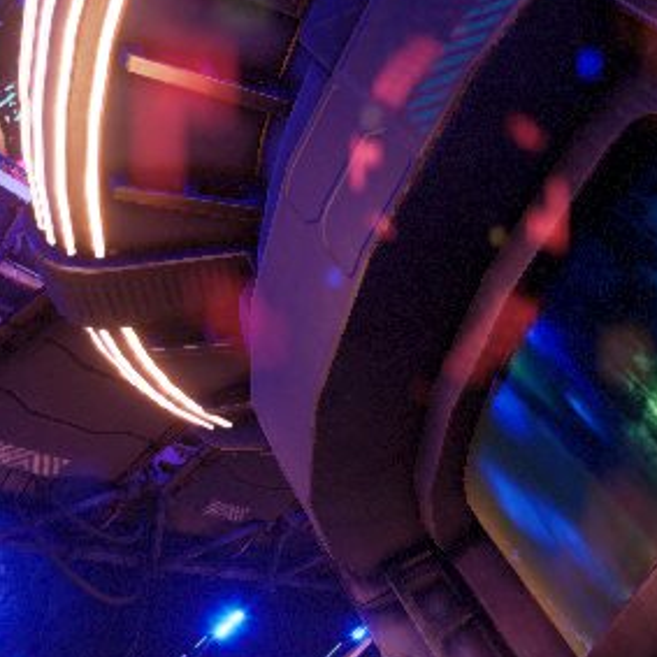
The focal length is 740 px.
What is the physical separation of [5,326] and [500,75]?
28.2 feet

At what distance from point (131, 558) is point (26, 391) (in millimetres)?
8382

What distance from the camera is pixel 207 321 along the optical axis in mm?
5070

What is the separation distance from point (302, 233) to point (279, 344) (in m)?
0.60

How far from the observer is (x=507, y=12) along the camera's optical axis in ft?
7.60

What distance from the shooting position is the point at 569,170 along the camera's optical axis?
2709mm

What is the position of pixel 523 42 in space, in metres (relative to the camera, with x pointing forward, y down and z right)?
(2.36, -0.98, 0.67)

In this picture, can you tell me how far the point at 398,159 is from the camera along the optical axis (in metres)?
2.68

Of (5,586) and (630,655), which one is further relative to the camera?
(5,586)

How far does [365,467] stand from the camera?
154 inches

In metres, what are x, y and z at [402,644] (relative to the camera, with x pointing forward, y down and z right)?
(5.47, 2.06, 0.55)

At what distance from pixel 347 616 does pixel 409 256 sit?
27.9m

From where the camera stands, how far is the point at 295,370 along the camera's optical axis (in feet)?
11.4

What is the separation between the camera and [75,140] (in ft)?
12.7

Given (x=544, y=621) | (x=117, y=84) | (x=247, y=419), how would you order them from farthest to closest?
1. (x=247, y=419)
2. (x=544, y=621)
3. (x=117, y=84)

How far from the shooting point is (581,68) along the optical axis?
250cm

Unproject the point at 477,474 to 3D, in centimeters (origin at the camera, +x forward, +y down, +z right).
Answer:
(390, 71, 78)

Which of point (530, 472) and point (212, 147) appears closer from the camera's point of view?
point (530, 472)

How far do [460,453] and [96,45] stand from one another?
2644 mm

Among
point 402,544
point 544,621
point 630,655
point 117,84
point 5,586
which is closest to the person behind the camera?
point 630,655

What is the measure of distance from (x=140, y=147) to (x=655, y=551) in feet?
9.96

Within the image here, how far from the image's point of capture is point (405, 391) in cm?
350

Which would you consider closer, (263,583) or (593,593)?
(593,593)
